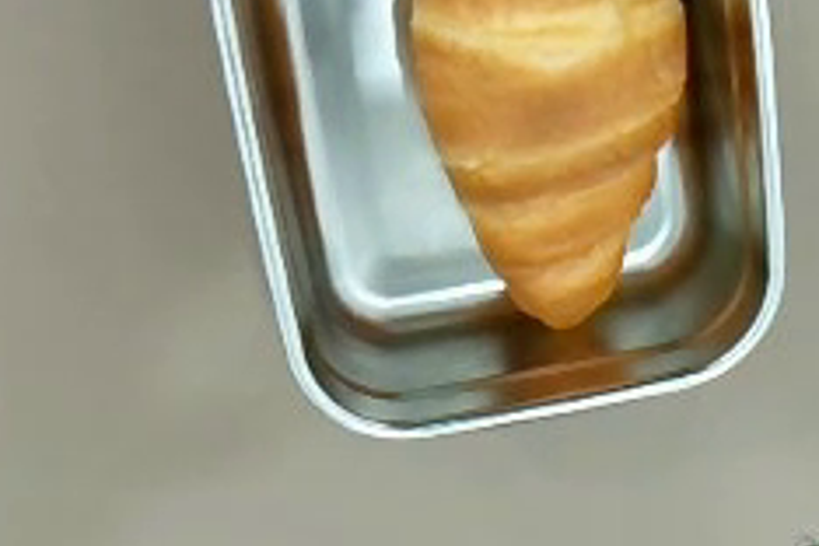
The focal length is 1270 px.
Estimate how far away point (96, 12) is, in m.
0.332
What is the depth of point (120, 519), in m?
0.384
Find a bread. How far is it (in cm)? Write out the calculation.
Location: (544, 15)
Opposite edges: (411, 50), (684, 50)
Size in the image = 684 - 411 = 273 px
True size ≈ 6.7 cm
Distance = focal length · true size / size in the image = 1270 · 6.7 / 273 = 31.2 cm
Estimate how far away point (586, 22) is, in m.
0.294
